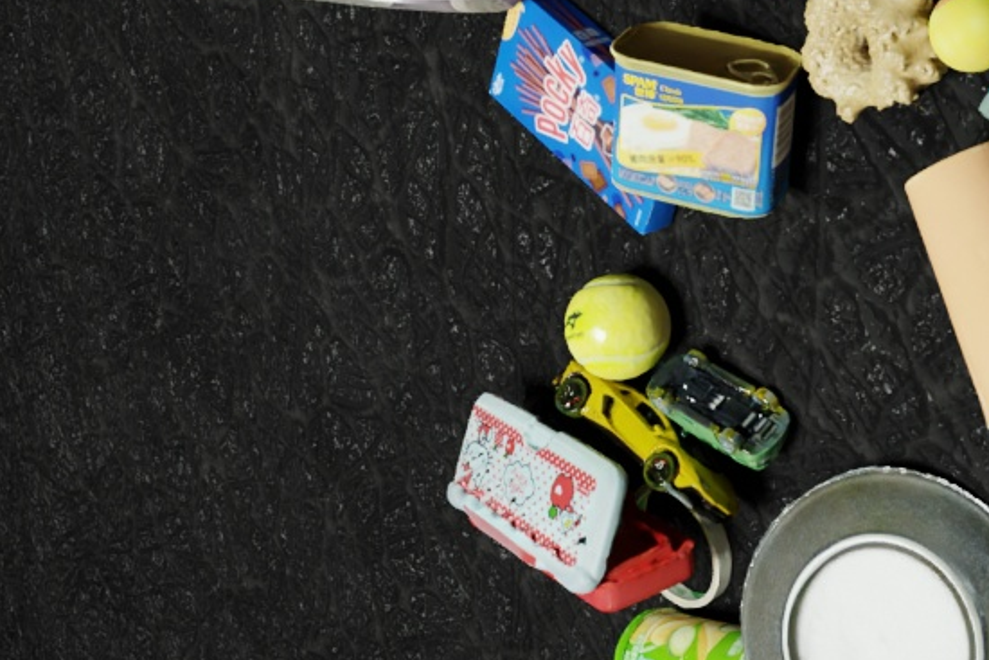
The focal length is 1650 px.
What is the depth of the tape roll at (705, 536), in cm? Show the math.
Edge pixels: (672, 483), (701, 609)
True size: about 8.4 cm
Size in the image = sqrt((701 - 672)^2 + (609 - 483)^2) = 129 px
Distance from the camera = focal length * true size / size in the image = 1650 * 8.4 / 129 = 107.4 cm
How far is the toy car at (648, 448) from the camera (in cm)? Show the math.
Edge pixels: (562, 370), (736, 514)
True size: about 14.0 cm
Size in the image = sqrt((736 - 562)^2 + (514 - 370)^2) = 226 px
Distance from the camera = focal length * true size / size in the image = 1650 * 14.0 / 226 = 102.2 cm
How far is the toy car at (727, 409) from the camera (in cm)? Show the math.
Edge pixels: (656, 368), (784, 442)
True size: about 8.8 cm
Size in the image = sqrt((784 - 656)^2 + (442 - 368)^2) = 148 px
Distance from the camera = focal length * true size / size in the image = 1650 * 8.8 / 148 = 98.1 cm
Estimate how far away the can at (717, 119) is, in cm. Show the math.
Edge pixels: (705, 28), (706, 213)
True size: about 10.1 cm
Size in the image = sqrt((706 - 705)^2 + (213 - 28)^2) = 185 px
Distance from the camera = focal length * true size / size in the image = 1650 * 10.1 / 185 = 90.1 cm
